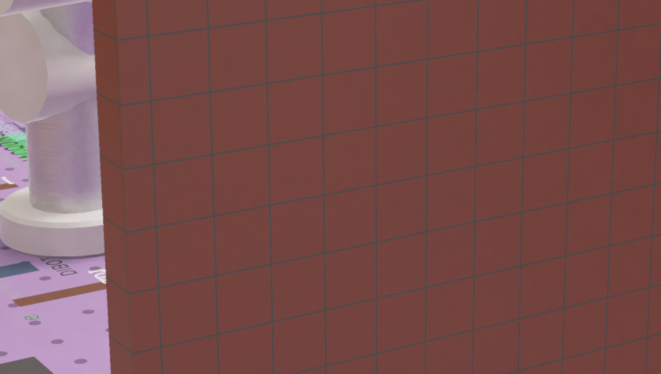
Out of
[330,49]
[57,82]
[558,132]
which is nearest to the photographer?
[330,49]

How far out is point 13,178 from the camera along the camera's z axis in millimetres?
1858

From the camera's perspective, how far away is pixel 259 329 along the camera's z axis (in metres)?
0.64

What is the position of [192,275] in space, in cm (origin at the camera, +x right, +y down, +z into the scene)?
(-4.8, 3.1, 62.3)

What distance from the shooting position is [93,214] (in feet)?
5.35

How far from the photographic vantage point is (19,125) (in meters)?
2.06

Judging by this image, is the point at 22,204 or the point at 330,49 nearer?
the point at 330,49

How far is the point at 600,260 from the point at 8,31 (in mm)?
968

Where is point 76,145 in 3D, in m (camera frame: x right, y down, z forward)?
(-0.229, -0.038, 1.616)

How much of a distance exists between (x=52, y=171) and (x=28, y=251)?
75 mm

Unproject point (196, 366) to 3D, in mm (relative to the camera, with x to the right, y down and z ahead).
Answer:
(-47, 63, 633)

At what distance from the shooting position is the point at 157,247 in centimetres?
61.2

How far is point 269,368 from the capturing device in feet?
2.13

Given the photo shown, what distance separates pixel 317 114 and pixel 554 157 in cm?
11.1

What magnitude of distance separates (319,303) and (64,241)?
0.99m

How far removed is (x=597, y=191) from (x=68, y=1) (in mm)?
824

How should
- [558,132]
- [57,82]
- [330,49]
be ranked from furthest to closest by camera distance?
[57,82]
[558,132]
[330,49]

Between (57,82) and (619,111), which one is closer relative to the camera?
(619,111)

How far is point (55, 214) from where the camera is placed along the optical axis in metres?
1.63

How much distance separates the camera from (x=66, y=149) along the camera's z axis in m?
1.62

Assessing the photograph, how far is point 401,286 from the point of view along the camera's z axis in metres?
0.67

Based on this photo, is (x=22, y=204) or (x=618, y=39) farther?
(x=22, y=204)

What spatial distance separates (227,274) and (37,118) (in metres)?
0.99
